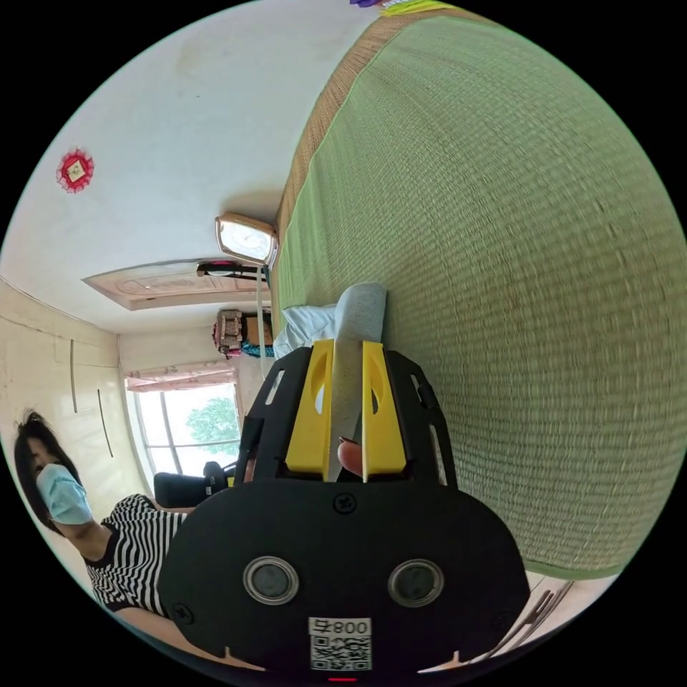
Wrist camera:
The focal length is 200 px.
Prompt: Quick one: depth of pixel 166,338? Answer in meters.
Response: From the lens, pixel 166,338 is about 3.016 meters away.

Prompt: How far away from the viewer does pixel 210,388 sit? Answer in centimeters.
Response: The range from the camera to pixel 210,388 is 346.7 centimeters.

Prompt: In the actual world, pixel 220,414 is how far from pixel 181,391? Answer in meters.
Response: As the crow flies, pixel 220,414 to pixel 181,391 is 0.958 meters.

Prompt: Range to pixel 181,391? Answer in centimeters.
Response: The range from the camera to pixel 181,391 is 321.0 centimeters.

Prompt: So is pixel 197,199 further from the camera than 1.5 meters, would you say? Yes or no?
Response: no

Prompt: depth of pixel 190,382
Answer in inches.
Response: The range from the camera to pixel 190,382 is 126.4 inches.

